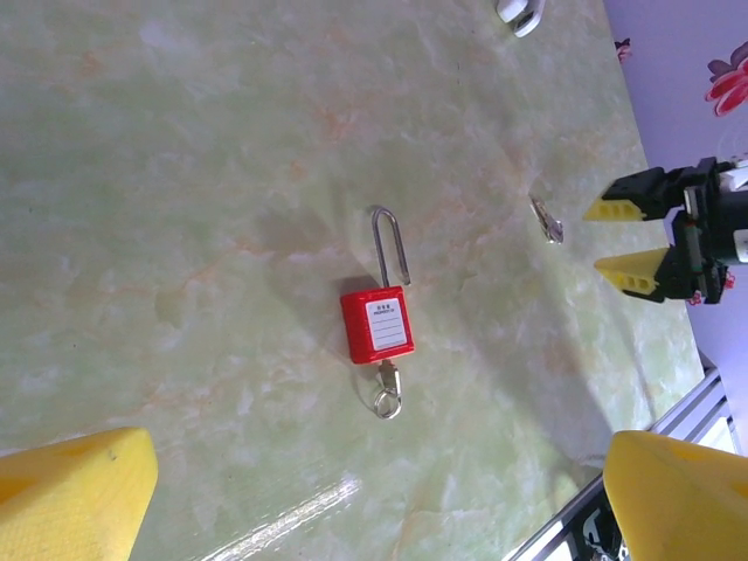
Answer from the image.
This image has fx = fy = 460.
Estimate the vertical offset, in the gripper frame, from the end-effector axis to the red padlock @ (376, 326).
9.5 centimetres down
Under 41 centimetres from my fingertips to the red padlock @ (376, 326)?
yes
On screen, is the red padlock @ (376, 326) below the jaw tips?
no
